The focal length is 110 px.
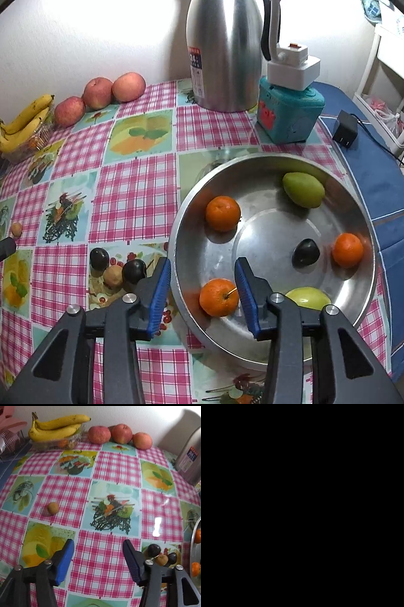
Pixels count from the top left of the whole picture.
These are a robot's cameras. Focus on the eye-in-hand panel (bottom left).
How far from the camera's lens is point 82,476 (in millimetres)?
259

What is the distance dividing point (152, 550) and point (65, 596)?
18.5 centimetres

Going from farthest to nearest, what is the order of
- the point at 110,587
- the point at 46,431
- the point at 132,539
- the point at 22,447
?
the point at 22,447 > the point at 46,431 > the point at 132,539 > the point at 110,587

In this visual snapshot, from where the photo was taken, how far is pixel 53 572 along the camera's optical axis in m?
0.060

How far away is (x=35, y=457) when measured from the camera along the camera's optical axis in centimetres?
29.6

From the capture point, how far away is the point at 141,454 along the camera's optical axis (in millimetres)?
321

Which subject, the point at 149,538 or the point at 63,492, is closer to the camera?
the point at 149,538

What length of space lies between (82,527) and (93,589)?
4.83 inches

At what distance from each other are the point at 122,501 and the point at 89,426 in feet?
1.098

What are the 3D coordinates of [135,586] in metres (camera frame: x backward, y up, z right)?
(-0.155, -0.152, 0.069)

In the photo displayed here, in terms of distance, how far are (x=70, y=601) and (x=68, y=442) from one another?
411 mm

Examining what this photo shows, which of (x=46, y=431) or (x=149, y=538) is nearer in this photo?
(x=149, y=538)

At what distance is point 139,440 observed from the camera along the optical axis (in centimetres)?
30.5

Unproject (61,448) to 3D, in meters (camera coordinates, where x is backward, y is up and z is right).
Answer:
(-0.305, 0.196, -0.126)

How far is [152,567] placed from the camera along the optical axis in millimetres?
65

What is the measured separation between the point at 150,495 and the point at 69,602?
0.969ft

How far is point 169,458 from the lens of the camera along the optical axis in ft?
1.103

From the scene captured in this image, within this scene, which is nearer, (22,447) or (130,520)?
(130,520)

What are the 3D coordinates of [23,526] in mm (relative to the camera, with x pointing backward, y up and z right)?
(-195, -43, -175)

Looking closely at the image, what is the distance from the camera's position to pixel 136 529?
8.15 inches

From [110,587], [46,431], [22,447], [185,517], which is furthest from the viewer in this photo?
[22,447]

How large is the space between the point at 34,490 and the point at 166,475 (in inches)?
14.95

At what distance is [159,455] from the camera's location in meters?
0.334
